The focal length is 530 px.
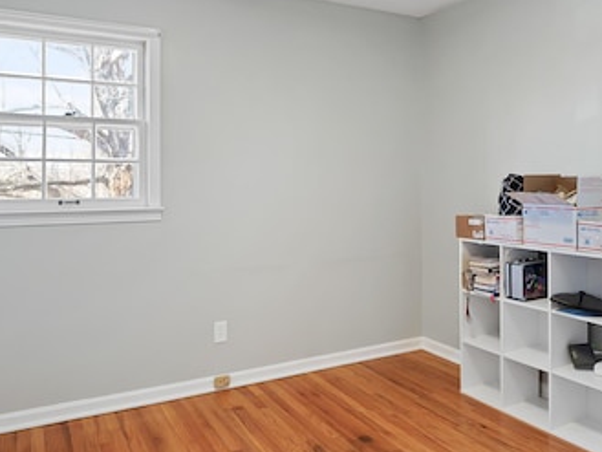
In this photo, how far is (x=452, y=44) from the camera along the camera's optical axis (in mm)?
3769

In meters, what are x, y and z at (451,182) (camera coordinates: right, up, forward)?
(1.12, 0.34, 3.86)

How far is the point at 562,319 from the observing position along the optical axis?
110 inches

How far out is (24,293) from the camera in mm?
2937

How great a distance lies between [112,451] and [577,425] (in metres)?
2.37

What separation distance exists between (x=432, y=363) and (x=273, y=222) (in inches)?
61.1

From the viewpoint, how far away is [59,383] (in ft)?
10.0

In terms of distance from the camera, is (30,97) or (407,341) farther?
(407,341)

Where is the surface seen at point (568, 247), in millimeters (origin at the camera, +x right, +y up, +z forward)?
(1370, -105, 2660)

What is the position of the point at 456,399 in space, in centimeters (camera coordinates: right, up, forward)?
(94, -103, 323)

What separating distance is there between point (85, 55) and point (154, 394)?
6.67 feet

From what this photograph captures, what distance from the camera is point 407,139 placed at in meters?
4.07

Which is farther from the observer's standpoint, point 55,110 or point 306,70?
point 306,70

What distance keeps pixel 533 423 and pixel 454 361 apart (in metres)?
1.00

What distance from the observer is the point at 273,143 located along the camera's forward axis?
3.55 meters

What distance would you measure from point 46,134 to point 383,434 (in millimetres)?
2441

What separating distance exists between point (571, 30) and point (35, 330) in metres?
3.44

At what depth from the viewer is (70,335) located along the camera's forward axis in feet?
10.0

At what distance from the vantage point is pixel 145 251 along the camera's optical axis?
3200mm

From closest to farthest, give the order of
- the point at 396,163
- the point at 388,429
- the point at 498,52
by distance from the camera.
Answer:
the point at 388,429 < the point at 498,52 < the point at 396,163

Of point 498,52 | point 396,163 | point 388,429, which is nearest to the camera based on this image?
point 388,429

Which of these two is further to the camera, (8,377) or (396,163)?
(396,163)

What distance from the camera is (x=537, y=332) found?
10.3 ft
